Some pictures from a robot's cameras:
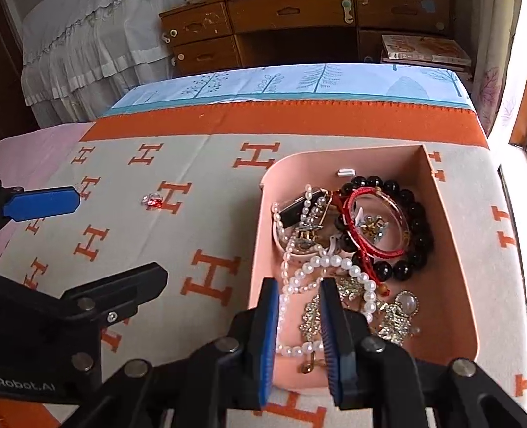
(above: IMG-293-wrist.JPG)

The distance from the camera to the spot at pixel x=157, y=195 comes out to thirty-three centimetres.
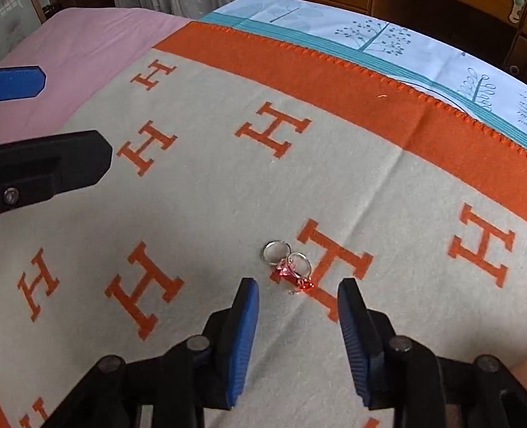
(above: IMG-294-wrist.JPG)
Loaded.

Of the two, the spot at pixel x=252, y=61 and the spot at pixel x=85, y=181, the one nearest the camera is the spot at pixel x=85, y=181.
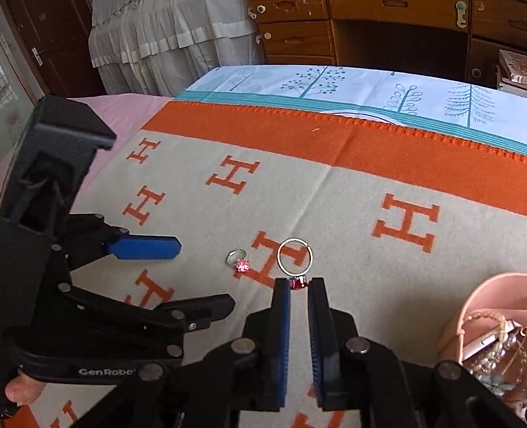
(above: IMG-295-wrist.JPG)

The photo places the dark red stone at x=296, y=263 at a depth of twenty-two centimetres.
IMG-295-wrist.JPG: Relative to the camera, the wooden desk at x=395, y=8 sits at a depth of seventy-three centimetres.
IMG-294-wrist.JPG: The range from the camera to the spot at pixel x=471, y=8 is fifty-seven centimetres.
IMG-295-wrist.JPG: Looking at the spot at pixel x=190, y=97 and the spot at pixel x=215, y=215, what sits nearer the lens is the spot at pixel x=215, y=215.
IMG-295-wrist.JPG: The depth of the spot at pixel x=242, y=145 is thirty-three centimetres.
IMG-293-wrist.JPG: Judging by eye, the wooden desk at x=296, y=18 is ninety-three centimetres from the camera.
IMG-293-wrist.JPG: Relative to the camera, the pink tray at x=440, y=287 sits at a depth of eighteen centimetres.
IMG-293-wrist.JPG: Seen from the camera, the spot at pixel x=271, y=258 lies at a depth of twenty-two centimetres.
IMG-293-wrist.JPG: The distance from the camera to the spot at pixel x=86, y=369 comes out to seven centimetres.
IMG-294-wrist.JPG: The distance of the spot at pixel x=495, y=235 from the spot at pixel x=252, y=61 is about twenty-seven centimetres.
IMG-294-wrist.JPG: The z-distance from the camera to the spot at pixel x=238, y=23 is thirty-three centimetres.
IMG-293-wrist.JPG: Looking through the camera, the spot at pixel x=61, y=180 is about forty-three centimetres away.
